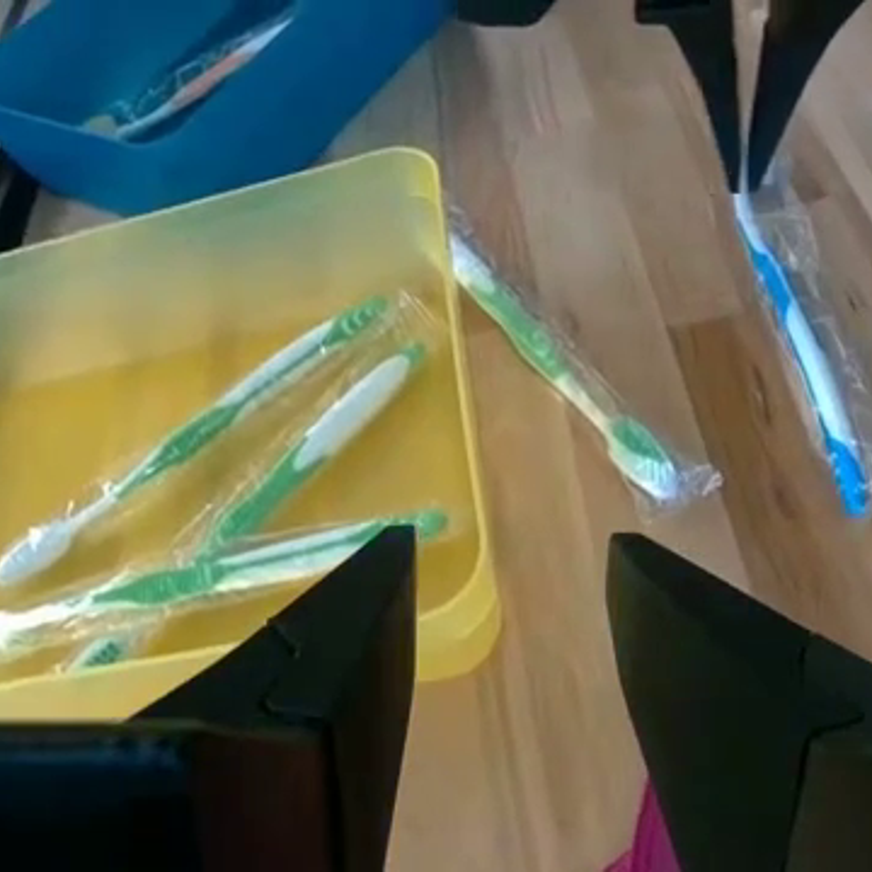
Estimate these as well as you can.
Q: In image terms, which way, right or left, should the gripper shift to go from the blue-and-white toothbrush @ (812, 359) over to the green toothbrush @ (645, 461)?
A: left
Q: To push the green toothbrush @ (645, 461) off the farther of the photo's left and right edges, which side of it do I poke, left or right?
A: right
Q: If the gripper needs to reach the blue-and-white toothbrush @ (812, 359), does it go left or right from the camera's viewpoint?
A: right
